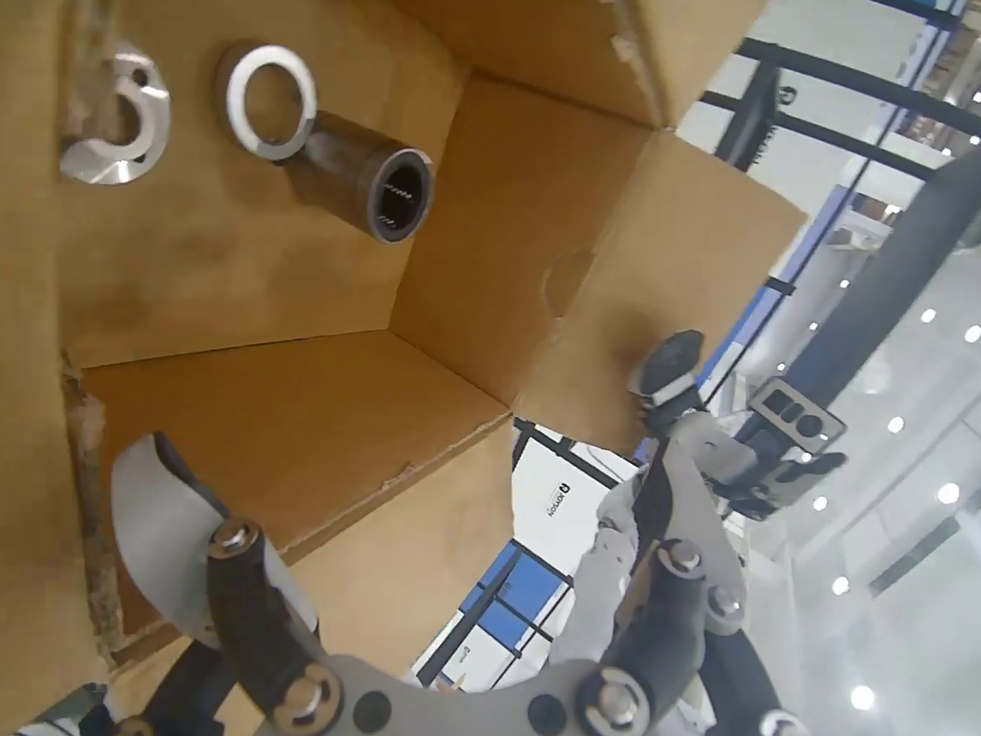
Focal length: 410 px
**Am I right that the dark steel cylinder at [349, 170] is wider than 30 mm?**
yes

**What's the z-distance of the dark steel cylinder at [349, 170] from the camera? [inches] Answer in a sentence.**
The depth of the dark steel cylinder at [349, 170] is 8.4 in.

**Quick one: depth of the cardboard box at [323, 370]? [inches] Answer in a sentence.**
The distance from the camera to the cardboard box at [323, 370] is 11.5 in.

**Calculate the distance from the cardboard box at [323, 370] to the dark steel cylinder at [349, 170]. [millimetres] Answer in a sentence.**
Going straight from the cardboard box at [323, 370] to the dark steel cylinder at [349, 170] covers 131 mm.

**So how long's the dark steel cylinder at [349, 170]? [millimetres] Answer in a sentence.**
The longest side of the dark steel cylinder at [349, 170] is approximately 74 mm.

